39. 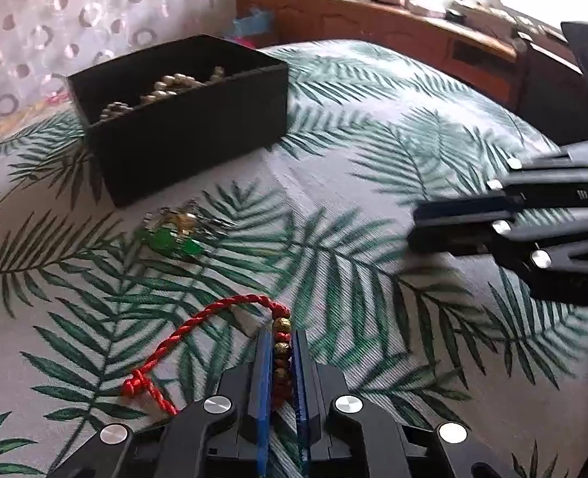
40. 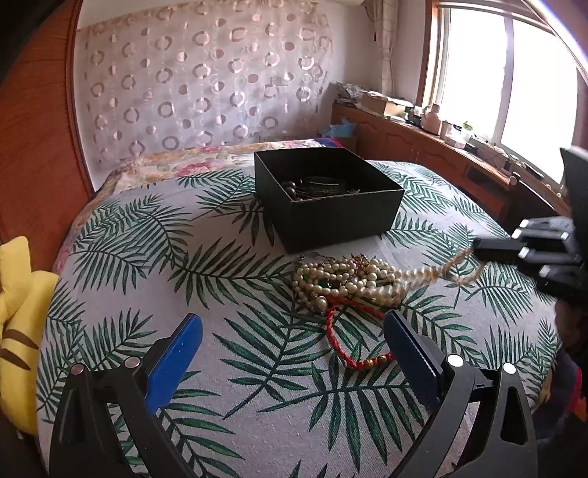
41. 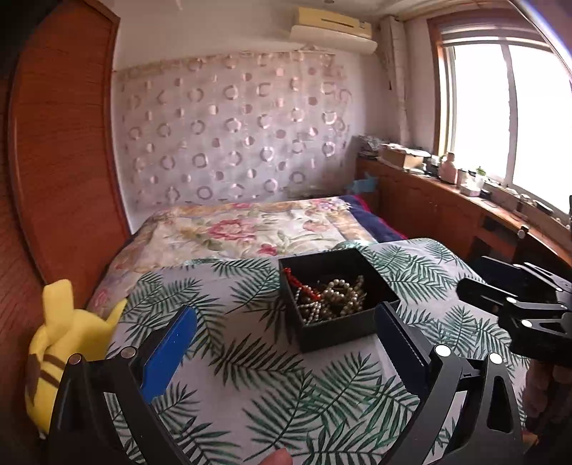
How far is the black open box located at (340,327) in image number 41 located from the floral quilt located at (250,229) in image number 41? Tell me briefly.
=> Around 0.983 meters, point to point.
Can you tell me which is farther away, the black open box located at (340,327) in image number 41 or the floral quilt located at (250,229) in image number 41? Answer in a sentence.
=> The floral quilt is the more distant one.
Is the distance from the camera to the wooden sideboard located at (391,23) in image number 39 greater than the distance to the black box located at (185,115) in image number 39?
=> Yes
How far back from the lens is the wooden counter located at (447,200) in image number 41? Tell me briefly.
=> 1.151 meters or so.
